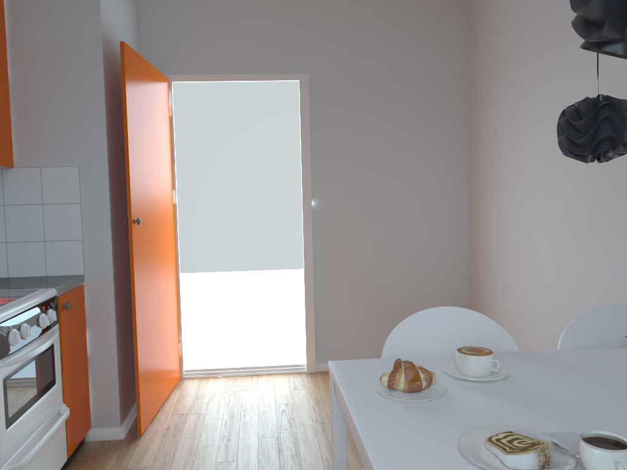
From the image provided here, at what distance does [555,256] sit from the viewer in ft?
8.97

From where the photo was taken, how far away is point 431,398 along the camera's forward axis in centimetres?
122

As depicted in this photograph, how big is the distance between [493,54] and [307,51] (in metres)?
1.19

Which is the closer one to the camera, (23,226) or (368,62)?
(23,226)

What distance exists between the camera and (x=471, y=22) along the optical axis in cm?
369

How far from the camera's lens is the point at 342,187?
3755 mm

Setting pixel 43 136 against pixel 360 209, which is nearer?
pixel 43 136

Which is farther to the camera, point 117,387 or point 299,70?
point 299,70

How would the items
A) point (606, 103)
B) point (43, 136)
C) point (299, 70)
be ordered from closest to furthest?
point (606, 103)
point (43, 136)
point (299, 70)

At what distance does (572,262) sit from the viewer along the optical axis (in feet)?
8.48

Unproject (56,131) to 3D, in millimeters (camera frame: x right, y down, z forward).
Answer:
(-1203, -489, 2713)

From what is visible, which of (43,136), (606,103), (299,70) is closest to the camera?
(606,103)

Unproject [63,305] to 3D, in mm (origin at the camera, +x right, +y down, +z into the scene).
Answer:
(-1056, 344, 2451)

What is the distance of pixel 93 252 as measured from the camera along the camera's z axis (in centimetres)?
276

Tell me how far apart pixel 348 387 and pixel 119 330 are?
1879 millimetres

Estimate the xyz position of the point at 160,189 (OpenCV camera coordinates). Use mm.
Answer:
(-834, -242, 3314)

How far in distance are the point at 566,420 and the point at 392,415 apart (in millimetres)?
349

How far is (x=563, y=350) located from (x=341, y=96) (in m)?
2.53

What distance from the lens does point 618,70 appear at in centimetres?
222

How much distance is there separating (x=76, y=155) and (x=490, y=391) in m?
2.26

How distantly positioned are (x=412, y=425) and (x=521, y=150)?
7.74 feet

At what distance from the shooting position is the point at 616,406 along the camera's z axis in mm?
1159

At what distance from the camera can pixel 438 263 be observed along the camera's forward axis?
12.6ft
